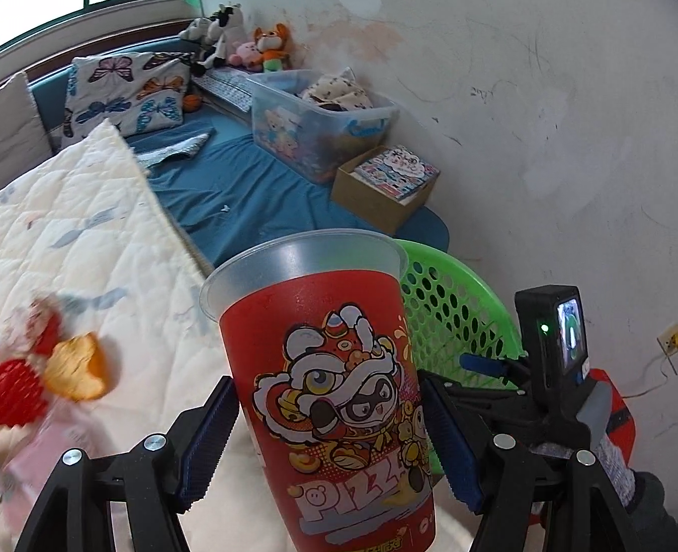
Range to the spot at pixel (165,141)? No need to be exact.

939 mm.

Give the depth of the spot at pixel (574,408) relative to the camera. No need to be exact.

143 mm.

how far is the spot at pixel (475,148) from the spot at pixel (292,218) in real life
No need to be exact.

547 mm.

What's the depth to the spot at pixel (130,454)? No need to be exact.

59 mm.

